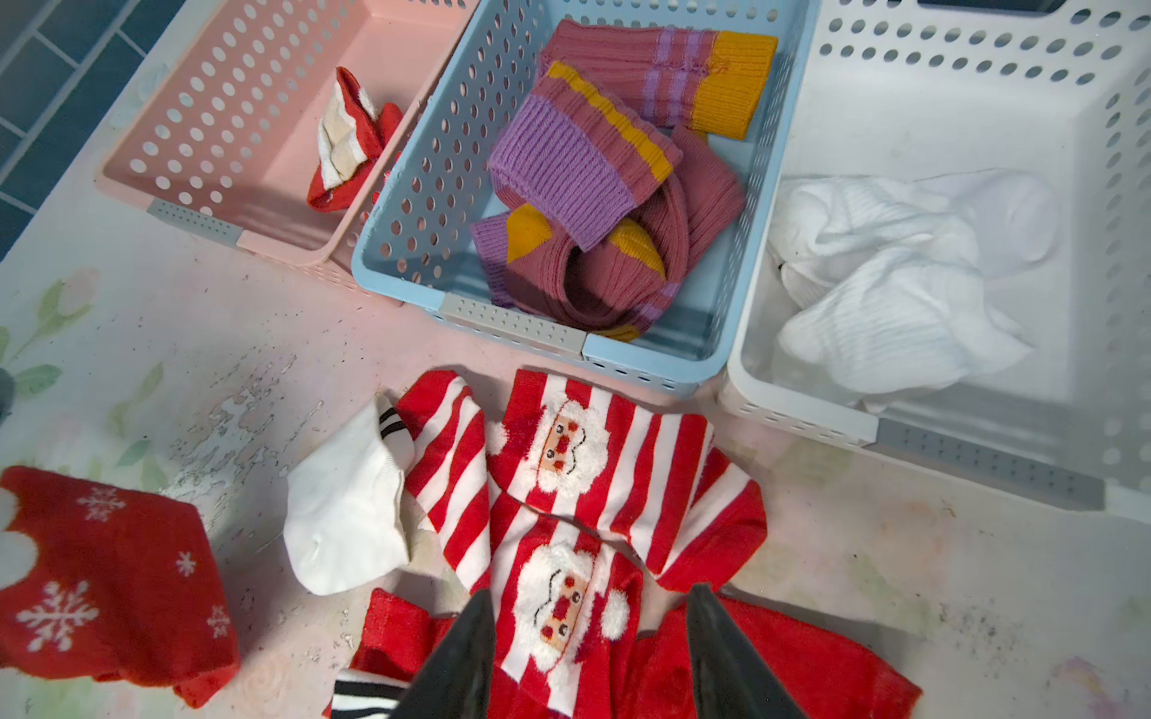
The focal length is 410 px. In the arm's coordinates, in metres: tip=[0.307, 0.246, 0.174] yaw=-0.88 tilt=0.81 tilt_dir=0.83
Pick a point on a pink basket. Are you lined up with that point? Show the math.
Pink basket: at (213, 160)
Going straight down, the gripper lands at: (619, 558)
Gap right in the picture ~ -0.320 m
Gap up in the picture ~ 0.276 m
Picture right, in the arm's axes = (cos(yaw), sin(yaw)) = (cos(-0.88), sin(-0.88)) = (0.637, -0.771)
Picture up, in the arm's axes = (-sin(yaw), cos(yaw)) = (0.771, 0.637)
Move = gap right * picture right + gap up * picture up = -0.320 * (0.637, -0.771) + 0.276 * (0.771, 0.637) = (0.009, 0.423) m
Goal = tip + move = (0.307, 0.246) + (0.009, 0.423) = (0.316, 0.669) m
Distance to move = sqrt(0.009**2 + 0.423**2) = 0.423 m
Lined up (within 0.02 m)? 0.423 >= 0.02, so no
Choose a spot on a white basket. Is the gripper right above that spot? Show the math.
White basket: at (937, 91)
Going straight down, the gripper lands at: (619, 558)
Gap right in the picture ~ 0.243 m
Gap up in the picture ~ 0.302 m
Picture right, in the arm's axes = (cos(yaw), sin(yaw)) = (cos(-0.88), sin(-0.88)) = (0.637, -0.771)
Picture up, in the arm's axes = (-sin(yaw), cos(yaw)) = (0.771, 0.637)
Move = gap right * picture right + gap up * picture up = 0.243 * (0.637, -0.771) + 0.302 * (0.771, 0.637) = (0.388, 0.005) m
Goal = tip + move = (0.307, 0.246) + (0.388, 0.005) = (0.695, 0.251) m
Distance to move = sqrt(0.388**2 + 0.005**2) = 0.388 m
Lined up (within 0.02 m)? 0.388 >= 0.02, so no
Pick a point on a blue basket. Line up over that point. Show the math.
Blue basket: at (417, 263)
Going straight down, the gripper lands at: (619, 558)
Gap right in the picture ~ -0.129 m
Gap up in the picture ~ 0.170 m
Picture right, in the arm's axes = (cos(yaw), sin(yaw)) = (cos(-0.88), sin(-0.88)) = (0.637, -0.771)
Picture up, in the arm's axes = (-sin(yaw), cos(yaw)) = (0.771, 0.637)
Move = gap right * picture right + gap up * picture up = -0.129 * (0.637, -0.771) + 0.170 * (0.771, 0.637) = (0.049, 0.208) m
Goal = tip + move = (0.307, 0.246) + (0.049, 0.208) = (0.356, 0.454) m
Distance to move = sqrt(0.049**2 + 0.208**2) = 0.214 m
Lined up before moving (within 0.02 m)? 0.214 >= 0.02, so no
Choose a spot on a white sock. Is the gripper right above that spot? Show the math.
White sock: at (345, 543)
Going straight down, the gripper lands at: (619, 558)
Gap right in the picture ~ -0.167 m
Gap up in the picture ~ 0.006 m
Picture right, in the arm's axes = (cos(yaw), sin(yaw)) = (cos(-0.88), sin(-0.88)) = (0.637, -0.771)
Picture up, in the arm's axes = (-sin(yaw), cos(yaw)) = (0.771, 0.637)
Move = gap right * picture right + gap up * picture up = -0.167 * (0.637, -0.771) + 0.006 * (0.771, 0.637) = (-0.102, 0.133) m
Goal = tip + move = (0.307, 0.246) + (-0.102, 0.133) = (0.205, 0.379) m
Distance to move = sqrt((-0.102)**2 + 0.133**2) = 0.168 m
Lined up (within 0.02 m)? 0.168 >= 0.02, so no
